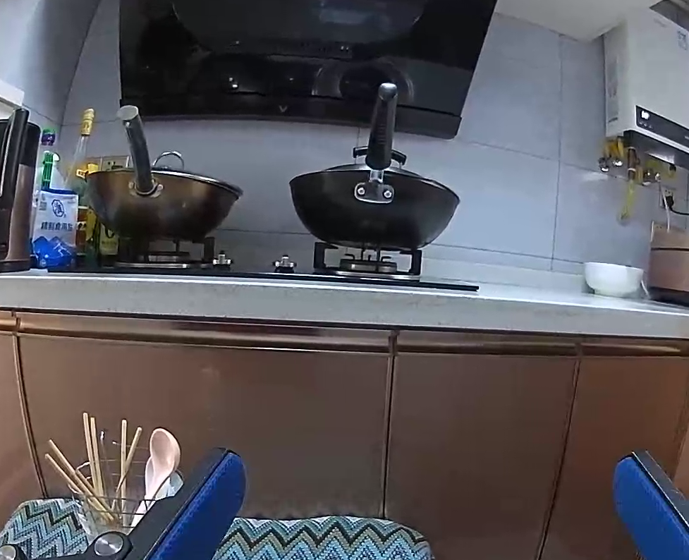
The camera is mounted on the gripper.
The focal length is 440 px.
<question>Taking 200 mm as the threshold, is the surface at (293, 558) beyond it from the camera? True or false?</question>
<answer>true</answer>
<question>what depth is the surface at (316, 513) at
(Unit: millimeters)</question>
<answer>565 mm, roughly.</answer>
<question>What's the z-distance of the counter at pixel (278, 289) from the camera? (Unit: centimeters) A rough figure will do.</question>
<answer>Close to 53 cm.</answer>
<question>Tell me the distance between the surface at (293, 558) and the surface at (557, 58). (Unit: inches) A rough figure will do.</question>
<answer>Around 56 in, point to point.</answer>
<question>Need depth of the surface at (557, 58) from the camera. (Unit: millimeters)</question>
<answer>Roughly 1122 mm.</answer>
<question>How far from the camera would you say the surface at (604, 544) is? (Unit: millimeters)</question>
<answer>About 619 mm.</answer>
